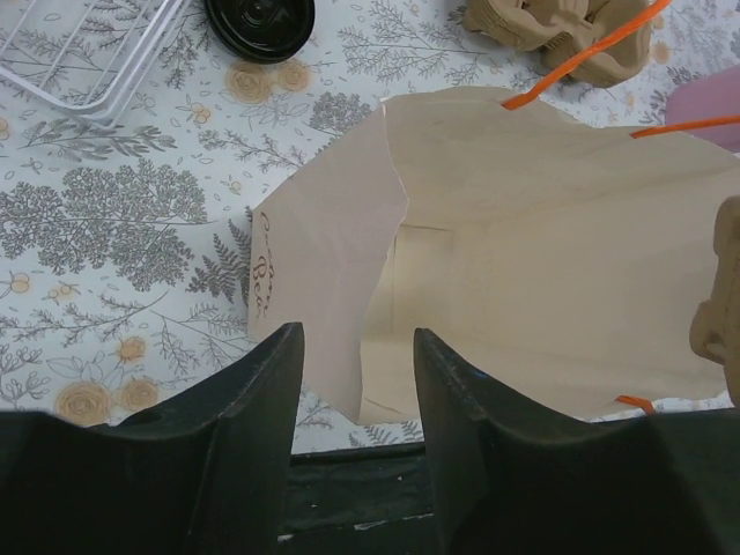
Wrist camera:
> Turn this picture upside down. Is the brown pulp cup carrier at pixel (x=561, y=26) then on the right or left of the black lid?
Left
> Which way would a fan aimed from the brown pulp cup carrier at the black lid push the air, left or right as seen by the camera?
Left
